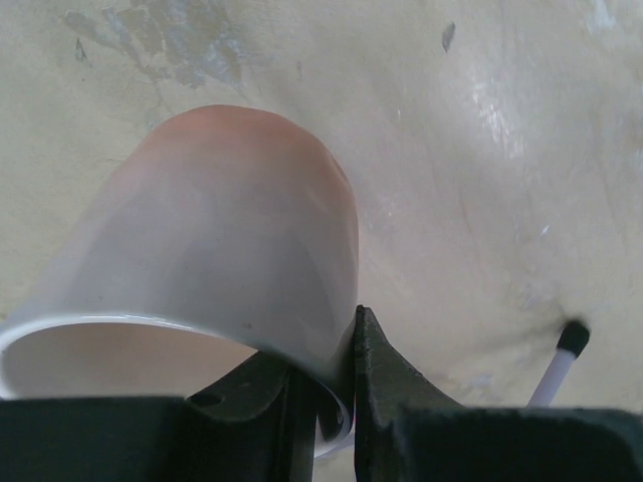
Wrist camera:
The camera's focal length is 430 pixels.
Depth to the spot at pixel (184, 95), please.
Answer:
11.8 inches
Depth of the spot at pixel (416, 208) from the viewer?
Answer:
12.0 inches
Is the spot at pixel (488, 296) nearer the camera than the spot at pixel (375, 115) is?
Answer:
nope
